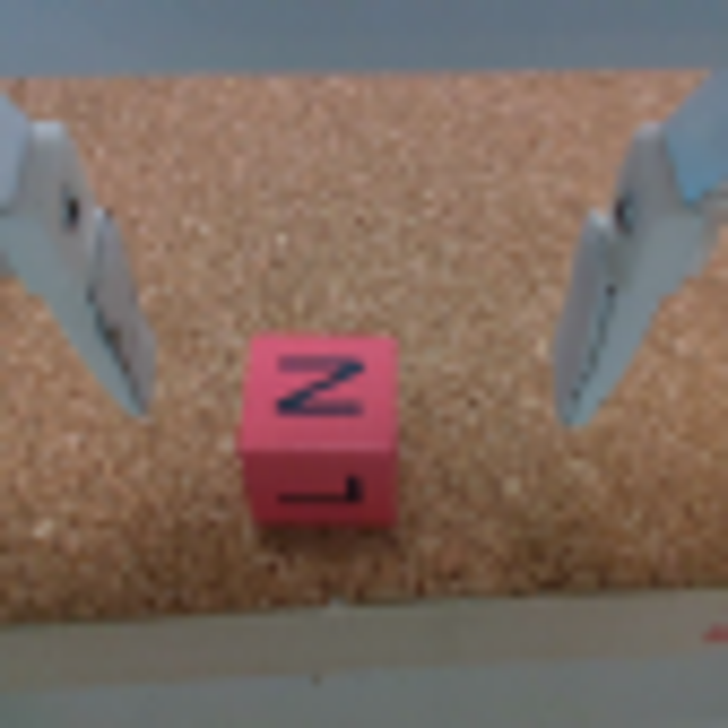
How long would a straight line from pixel (628, 515) to the pink cube at pixel (316, 437) be?
(a) 3.8 cm
(b) 18.2 cm
(c) 8.3 cm
(d) 1.7 cm
c
How far are pixel (706, 507) and pixel (273, 143) from each other?
(a) 18.3 cm
(b) 36.5 cm
a
Which has more distance from the camera: the pink cube at pixel (316, 437) or pixel (706, 507)?
(a) the pink cube at pixel (316, 437)
(b) pixel (706, 507)
b
